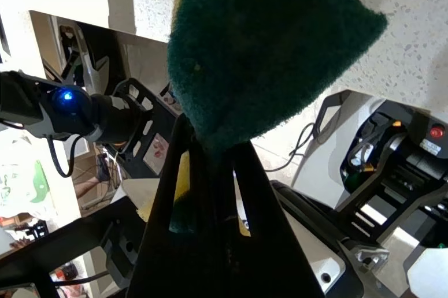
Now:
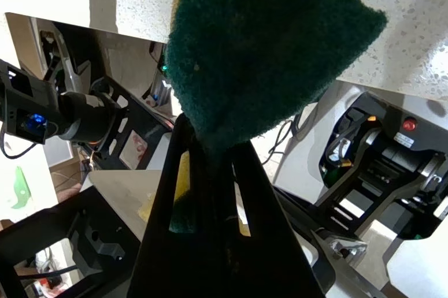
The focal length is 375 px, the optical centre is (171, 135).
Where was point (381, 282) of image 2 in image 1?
[400, 288]
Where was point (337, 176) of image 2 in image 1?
[358, 181]
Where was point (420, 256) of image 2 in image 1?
[444, 265]
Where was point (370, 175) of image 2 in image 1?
[393, 181]
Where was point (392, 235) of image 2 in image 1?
[414, 243]
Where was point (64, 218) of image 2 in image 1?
[98, 227]
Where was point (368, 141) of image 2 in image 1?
[392, 146]
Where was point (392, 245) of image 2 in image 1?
[414, 253]
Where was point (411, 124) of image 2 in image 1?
[439, 131]
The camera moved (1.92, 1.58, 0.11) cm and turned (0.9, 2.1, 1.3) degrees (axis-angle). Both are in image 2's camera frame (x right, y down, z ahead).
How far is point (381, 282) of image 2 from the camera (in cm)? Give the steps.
Same point in image 1: (400, 288)
Lens distortion: small
With the camera's turn undone = (400, 288) rotated by (-0.9, -2.1, -1.3) degrees = (386, 287)
Parallax in x = 386 − 381 = 5 px, too small to triangulate
Estimated depth ≈ 108.8 cm
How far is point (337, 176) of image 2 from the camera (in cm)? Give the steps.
Same point in image 1: (358, 181)
Lens distortion: small
With the camera's turn undone = (358, 181) rotated by (-0.9, -2.1, -1.3) degrees = (343, 182)
Parallax in x = 343 − 337 = 6 px, too small to triangulate
Estimated depth ≈ 108.8 cm
